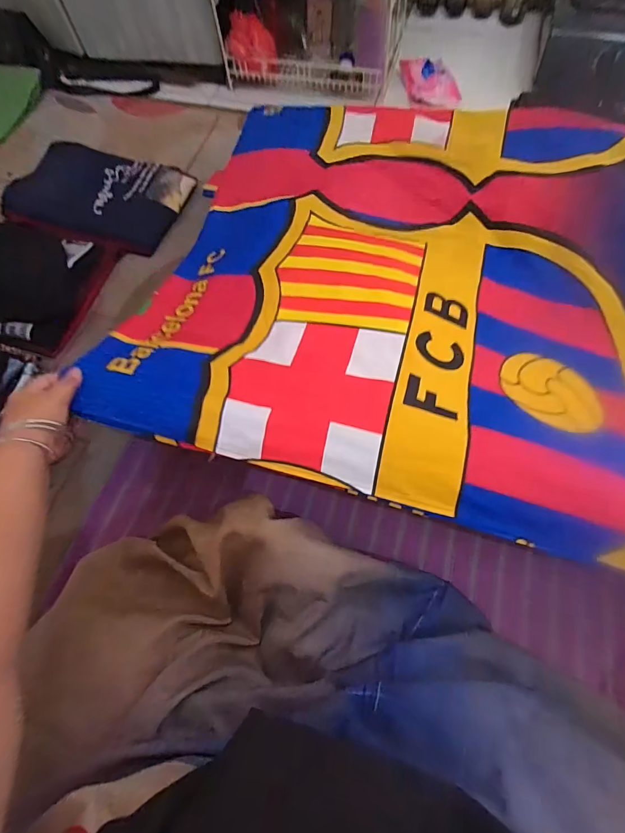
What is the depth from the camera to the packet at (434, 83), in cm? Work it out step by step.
Edges: (401, 83), (457, 83)
Real span across the line of sight ≈ 13.1 cm
Apparent span = 457 - 401 = 56 px
Focal length ≈ 400 px
Depth = focal length · real span / apparent span = 400 · 13.1 / 56 = 93.6 cm
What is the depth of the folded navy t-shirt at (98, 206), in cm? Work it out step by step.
Edges: (11, 181), (171, 228)
Real span across the line of sight ≈ 33.4 cm
Apparent span = √((171 - 11)² + (228 - 181)²) = 167 px
Depth = focal length · real span / apparent span = 400 · 33.4 / 167 = 80.0 cm
